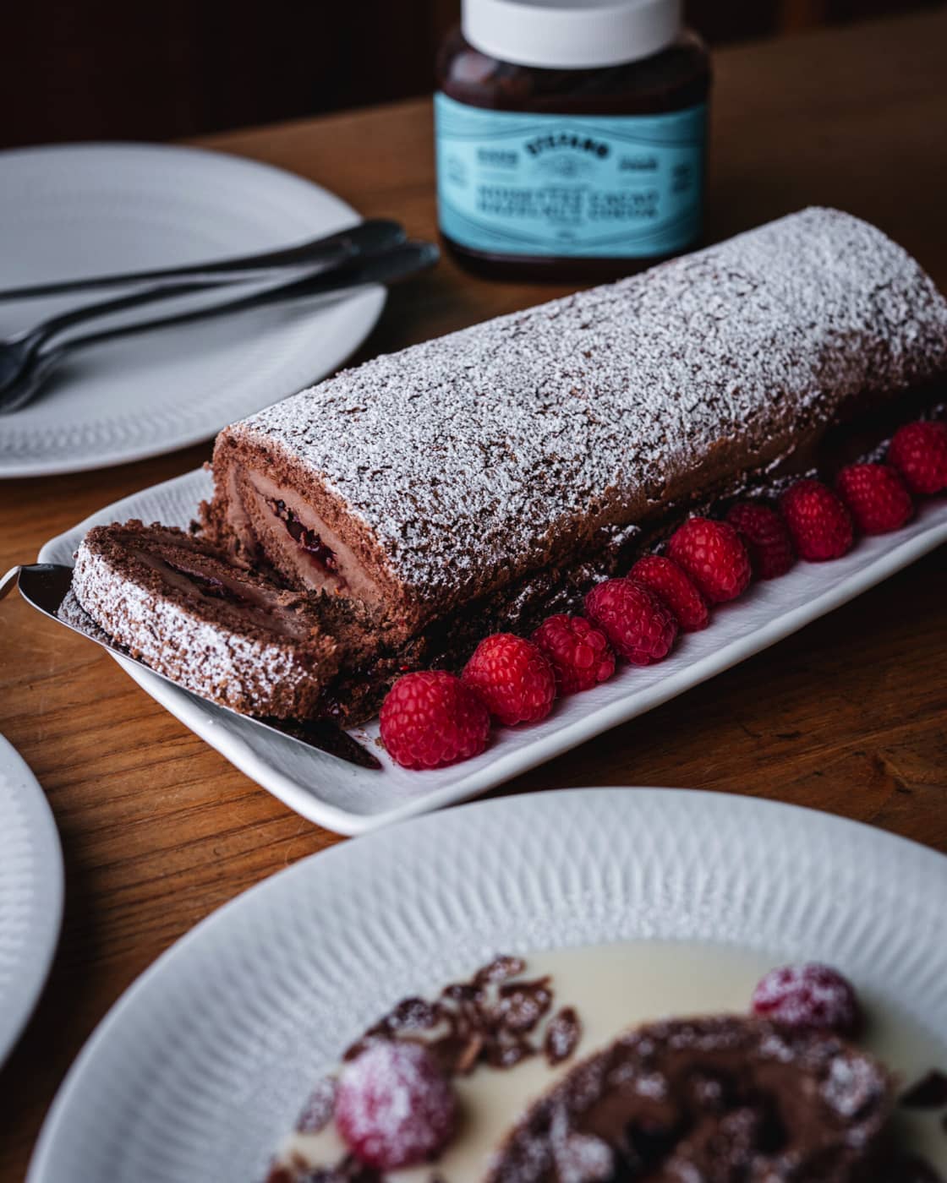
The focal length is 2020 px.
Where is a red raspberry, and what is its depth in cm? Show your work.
Location: (394, 1106)
Endpoints: (386, 1040), (402, 1165)
Span in pixels = sqrt((402 - 386)^2 + (1165 - 1040)^2) = 126 px
Physical span: about 2.3 cm
Distance = focal length * physical span / span in pixels = 2020 * 2.3 / 126 = 36.9 cm
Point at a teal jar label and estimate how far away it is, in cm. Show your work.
Location: (570, 180)
Endpoints: (437, 175), (702, 187)
Span in pixels = sqrt((702 - 437)^2 + (187 - 175)^2) = 265 px
Physical span: about 8.2 cm
Distance = focal length * physical span / span in pixels = 2020 * 8.2 / 265 = 62.5 cm
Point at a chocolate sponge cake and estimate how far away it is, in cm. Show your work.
Location: (210, 618)
Endpoints: (77, 555), (328, 678)
Span in pixels = sqrt((328 - 77)^2 + (678 - 555)^2) = 280 px
Physical span: about 6.6 cm
Distance = focal length * physical span / span in pixels = 2020 * 6.6 / 280 = 47.6 cm
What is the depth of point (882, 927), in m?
0.400
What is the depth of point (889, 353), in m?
0.555
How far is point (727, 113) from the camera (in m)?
0.800
